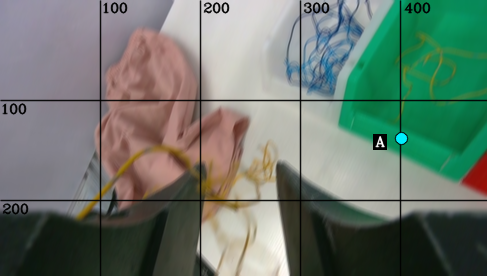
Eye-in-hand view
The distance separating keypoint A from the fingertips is 18.3 centimetres.
